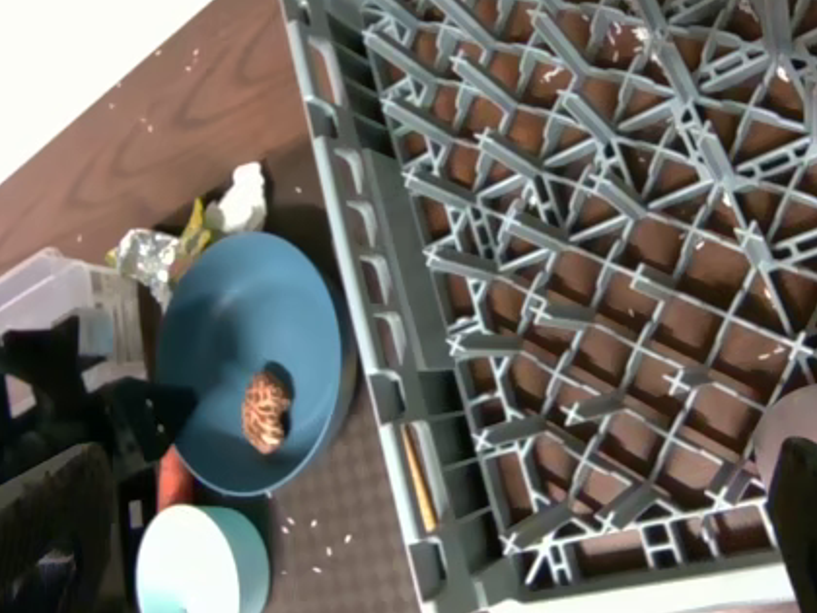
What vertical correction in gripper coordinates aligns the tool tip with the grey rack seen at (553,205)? Down by 0.066m
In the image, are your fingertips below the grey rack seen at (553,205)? Yes
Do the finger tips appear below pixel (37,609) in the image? No
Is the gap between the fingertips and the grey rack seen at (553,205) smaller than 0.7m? Yes
